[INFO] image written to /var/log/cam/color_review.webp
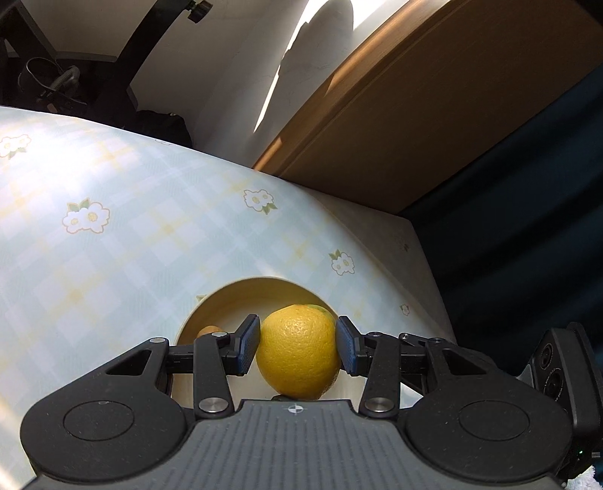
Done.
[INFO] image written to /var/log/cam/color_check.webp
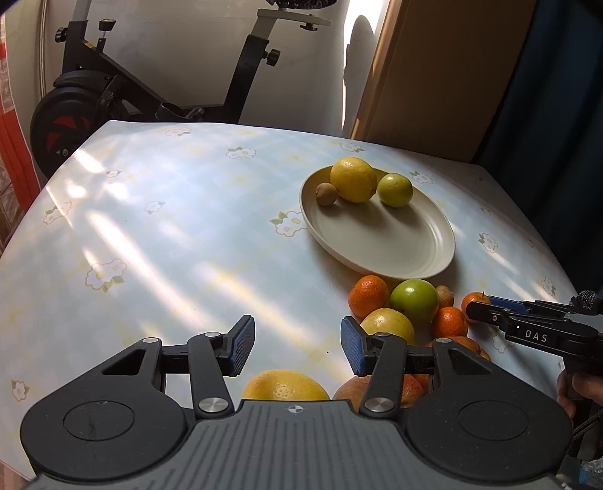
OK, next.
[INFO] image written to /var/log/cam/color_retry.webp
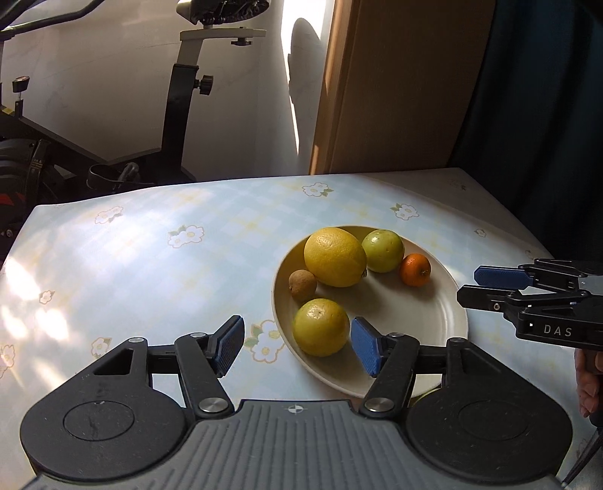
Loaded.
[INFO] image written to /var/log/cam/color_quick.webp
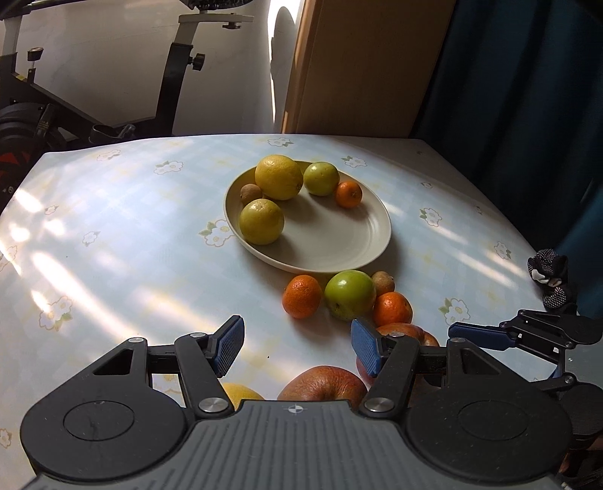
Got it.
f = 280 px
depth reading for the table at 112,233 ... 277 millimeters.
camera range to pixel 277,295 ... 267 millimeters.
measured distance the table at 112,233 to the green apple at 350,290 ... 269 millimeters.
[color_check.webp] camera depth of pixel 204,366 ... 78 millimeters.
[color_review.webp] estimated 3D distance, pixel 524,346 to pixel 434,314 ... 248 millimeters.
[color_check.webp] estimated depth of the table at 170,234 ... 275 millimeters.
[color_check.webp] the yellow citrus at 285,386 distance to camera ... 151 millimeters.
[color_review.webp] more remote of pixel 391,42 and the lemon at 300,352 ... Pixel 391,42.
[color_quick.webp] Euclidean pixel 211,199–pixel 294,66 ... 350 millimeters.
